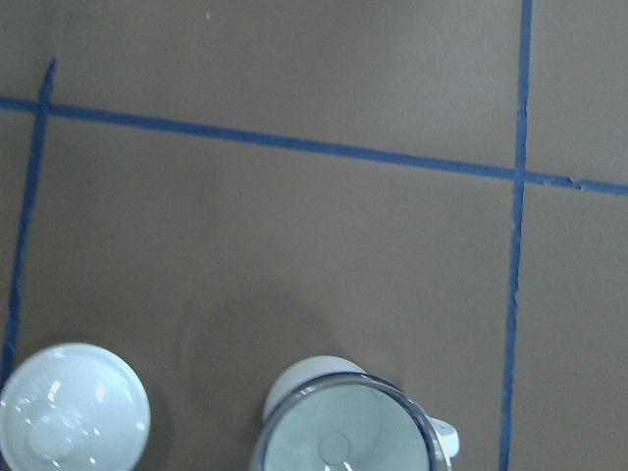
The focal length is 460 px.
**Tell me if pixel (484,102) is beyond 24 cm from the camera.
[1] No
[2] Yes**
2

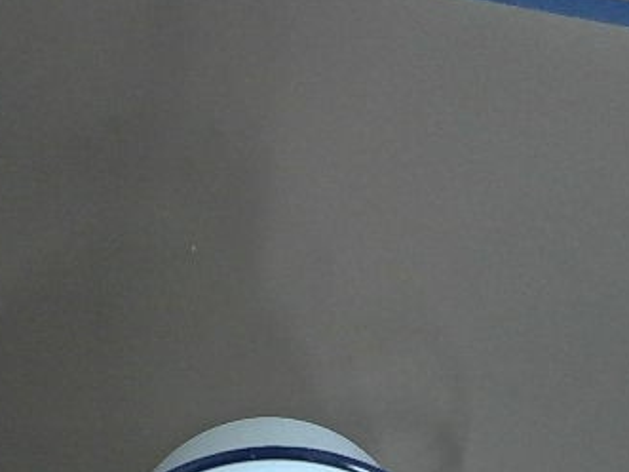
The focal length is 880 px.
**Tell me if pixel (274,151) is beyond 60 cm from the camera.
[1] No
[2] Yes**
1

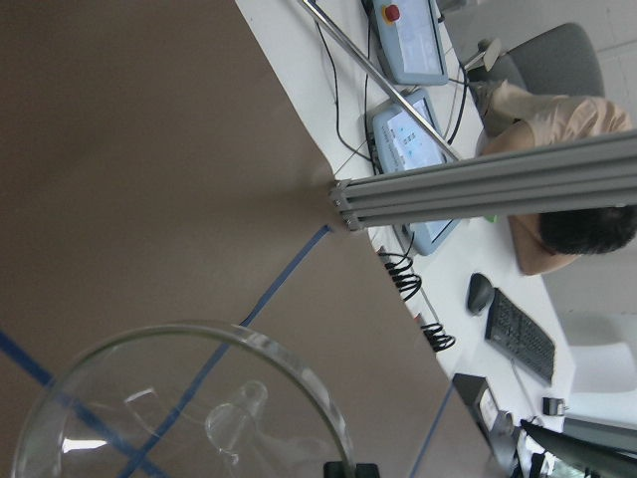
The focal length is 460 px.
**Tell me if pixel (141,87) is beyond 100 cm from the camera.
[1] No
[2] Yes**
1

